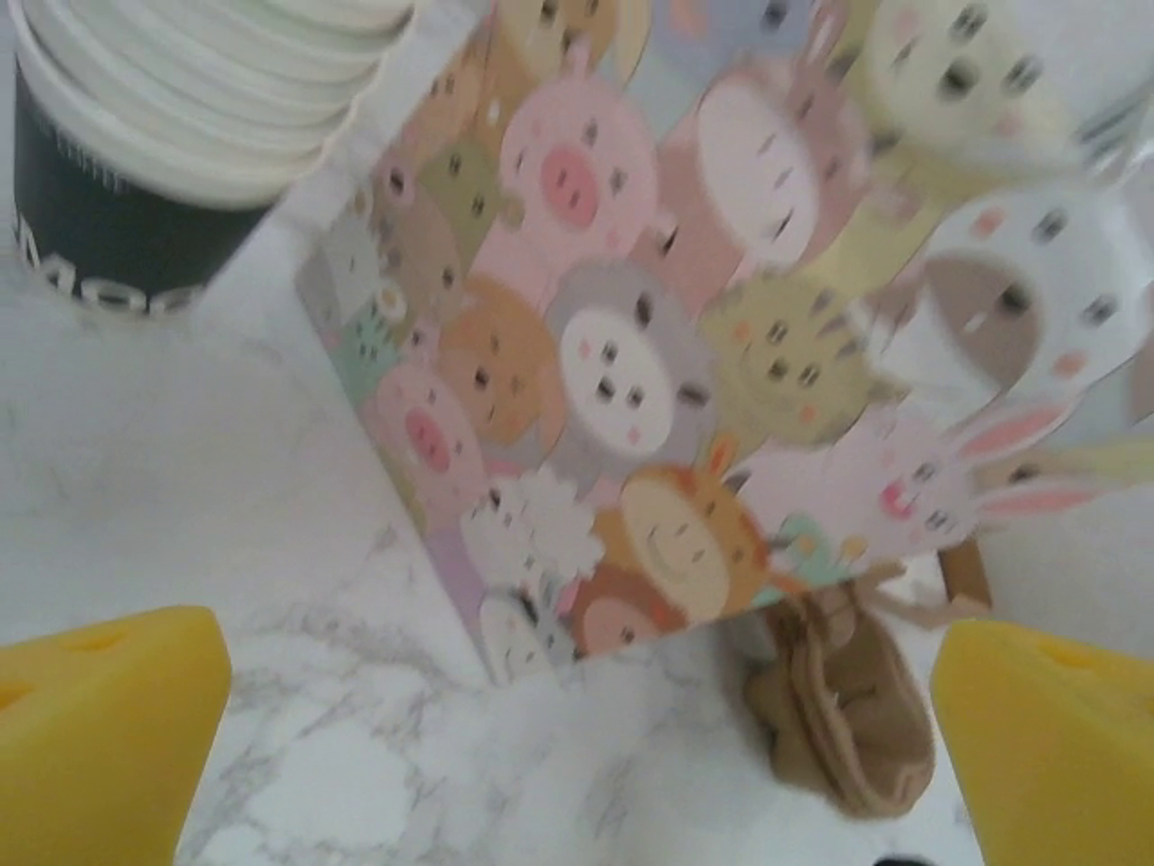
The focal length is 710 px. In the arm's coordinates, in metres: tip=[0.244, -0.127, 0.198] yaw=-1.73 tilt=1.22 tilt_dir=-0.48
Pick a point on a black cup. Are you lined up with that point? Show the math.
Black cup: at (121, 248)
Spot straight below the gripper: (170, 778)
Error right in the image ≈ -0.074 m
Error up in the image ≈ 0.142 m
Image right, in the arm's axes = (cos(yaw), sin(yaw)) = (cos(-1.73), sin(-1.73)) = (-0.159, -0.987)
Image up, in the arm's axes = (-sin(yaw), cos(yaw)) = (0.987, -0.159)
Move = error right × image right + error up × image up = -0.074 × (-0.159, -0.987) + 0.142 × (0.987, -0.159) = (0.152, 0.050) m
Target = tip + move = (0.244, -0.127) + (0.152, 0.050) = (0.396, -0.077) m
Length of the move = √(0.152² + 0.050²) = 0.160 m
Lined up (within 0.02 m)? 0.160 ≥ 0.02, so no
